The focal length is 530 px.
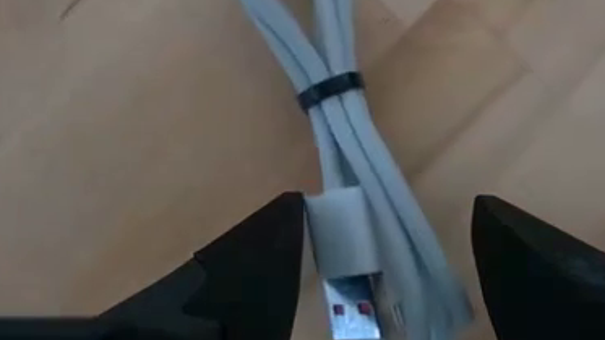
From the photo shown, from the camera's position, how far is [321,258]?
4.02 inches

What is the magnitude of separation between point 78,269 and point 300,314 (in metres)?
0.051

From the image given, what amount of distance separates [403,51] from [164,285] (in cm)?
7.4

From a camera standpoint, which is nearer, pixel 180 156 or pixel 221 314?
pixel 221 314

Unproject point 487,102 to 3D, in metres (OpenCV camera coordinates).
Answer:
(0.042, -0.015, 0.115)

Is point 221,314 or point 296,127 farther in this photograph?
point 296,127

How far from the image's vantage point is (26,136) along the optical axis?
0.405ft

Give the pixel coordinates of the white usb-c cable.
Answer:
(313, 47)

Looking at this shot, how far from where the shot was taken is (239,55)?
119mm

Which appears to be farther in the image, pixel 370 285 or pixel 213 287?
pixel 370 285

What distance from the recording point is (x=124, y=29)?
0.121 metres

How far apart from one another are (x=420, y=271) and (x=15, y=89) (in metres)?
0.098

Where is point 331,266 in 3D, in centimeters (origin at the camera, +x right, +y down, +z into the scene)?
(0.6, 1.8, 10.1)

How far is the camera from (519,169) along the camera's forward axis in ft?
0.376

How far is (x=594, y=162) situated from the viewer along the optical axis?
113 mm

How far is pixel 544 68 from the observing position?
0.372ft

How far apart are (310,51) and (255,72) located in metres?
0.022

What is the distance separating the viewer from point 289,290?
93 millimetres
